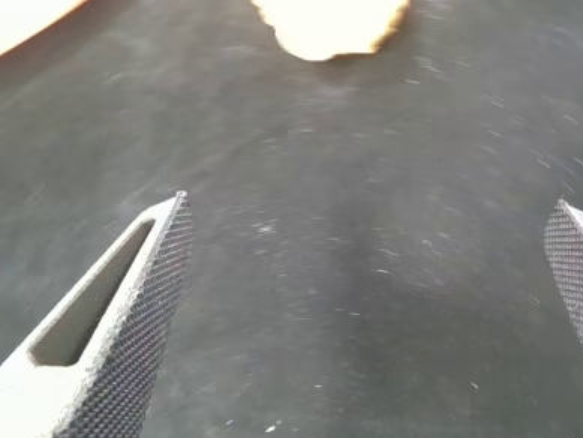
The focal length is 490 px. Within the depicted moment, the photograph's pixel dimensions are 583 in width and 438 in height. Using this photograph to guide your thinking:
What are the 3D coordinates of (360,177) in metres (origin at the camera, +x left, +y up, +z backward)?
(-0.031, 0.018, -0.214)

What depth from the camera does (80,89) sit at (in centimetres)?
24.4

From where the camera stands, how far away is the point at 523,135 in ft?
0.70

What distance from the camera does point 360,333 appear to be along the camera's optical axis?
0.19 meters

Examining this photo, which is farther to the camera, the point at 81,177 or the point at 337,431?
the point at 81,177

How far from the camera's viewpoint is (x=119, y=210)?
21.8 centimetres

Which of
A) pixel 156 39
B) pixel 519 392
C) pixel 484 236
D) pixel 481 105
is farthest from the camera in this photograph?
pixel 156 39

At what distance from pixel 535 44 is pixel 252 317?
0.19 meters

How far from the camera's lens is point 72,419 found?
0.242ft

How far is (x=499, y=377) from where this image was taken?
0.18 meters

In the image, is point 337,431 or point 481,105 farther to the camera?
point 481,105

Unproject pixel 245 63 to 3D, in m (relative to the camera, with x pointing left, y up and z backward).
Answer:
(0.022, 0.075, -0.241)

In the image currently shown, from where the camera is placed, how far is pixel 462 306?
0.624 ft

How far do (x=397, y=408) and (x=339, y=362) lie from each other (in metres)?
0.03

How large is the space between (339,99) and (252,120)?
0.04 m

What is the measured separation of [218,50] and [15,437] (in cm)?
20.8

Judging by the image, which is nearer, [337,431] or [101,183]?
[337,431]

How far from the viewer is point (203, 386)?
0.19 m

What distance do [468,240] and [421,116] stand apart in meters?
0.06

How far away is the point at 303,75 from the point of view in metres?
0.24

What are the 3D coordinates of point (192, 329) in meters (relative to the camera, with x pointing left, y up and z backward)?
(0.039, -0.044, -0.197)

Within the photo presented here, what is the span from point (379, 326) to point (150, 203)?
11.2cm

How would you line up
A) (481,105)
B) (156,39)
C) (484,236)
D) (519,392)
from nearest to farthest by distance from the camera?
(519,392)
(484,236)
(481,105)
(156,39)
